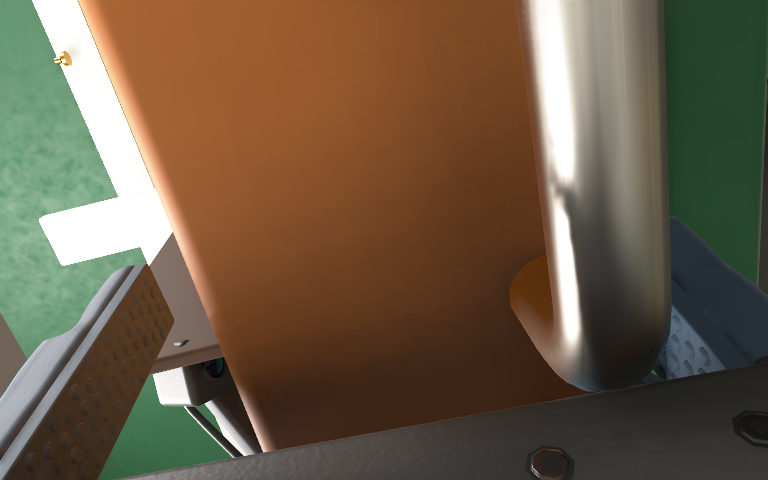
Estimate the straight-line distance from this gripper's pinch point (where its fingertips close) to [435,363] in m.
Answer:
0.062

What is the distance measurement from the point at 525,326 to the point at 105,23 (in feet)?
0.223

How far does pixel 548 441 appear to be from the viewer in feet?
0.194

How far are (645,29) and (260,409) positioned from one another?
7.9cm

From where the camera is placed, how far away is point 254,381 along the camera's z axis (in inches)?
3.66

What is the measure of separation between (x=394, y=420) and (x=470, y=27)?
65mm

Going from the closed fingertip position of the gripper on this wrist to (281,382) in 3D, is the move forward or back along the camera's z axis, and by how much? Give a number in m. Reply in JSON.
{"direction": "back", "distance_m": 0.059}

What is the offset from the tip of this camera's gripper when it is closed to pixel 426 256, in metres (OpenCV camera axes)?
(0.013, -0.001, -0.065)

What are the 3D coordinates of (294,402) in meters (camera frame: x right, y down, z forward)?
(-0.015, 0.027, 0.095)

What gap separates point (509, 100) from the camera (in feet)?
0.259

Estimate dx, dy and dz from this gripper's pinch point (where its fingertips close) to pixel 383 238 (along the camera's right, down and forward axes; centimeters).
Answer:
(0.7, -0.4, -6.7)

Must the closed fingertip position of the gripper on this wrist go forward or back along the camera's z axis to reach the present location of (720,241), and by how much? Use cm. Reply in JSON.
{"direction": "forward", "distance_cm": 5.5}

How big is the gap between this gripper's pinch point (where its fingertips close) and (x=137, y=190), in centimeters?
221.0

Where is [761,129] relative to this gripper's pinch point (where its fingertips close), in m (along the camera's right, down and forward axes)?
(0.137, -0.041, 0.042)

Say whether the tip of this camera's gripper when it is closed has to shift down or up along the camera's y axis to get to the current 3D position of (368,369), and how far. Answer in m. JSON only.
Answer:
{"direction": "down", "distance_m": 0.018}

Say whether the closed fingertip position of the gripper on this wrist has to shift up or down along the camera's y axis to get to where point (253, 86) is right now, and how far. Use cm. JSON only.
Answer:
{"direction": "up", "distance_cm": 2.4}

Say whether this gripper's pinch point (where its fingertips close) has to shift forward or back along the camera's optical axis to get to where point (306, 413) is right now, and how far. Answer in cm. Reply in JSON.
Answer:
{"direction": "back", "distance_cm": 5.6}

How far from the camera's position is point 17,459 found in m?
0.094

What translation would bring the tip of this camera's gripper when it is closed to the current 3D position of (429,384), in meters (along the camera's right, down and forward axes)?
(0.015, 0.021, -0.056)

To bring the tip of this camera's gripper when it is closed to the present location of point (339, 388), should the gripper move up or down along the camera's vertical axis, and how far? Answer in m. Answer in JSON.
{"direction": "down", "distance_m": 0.022}
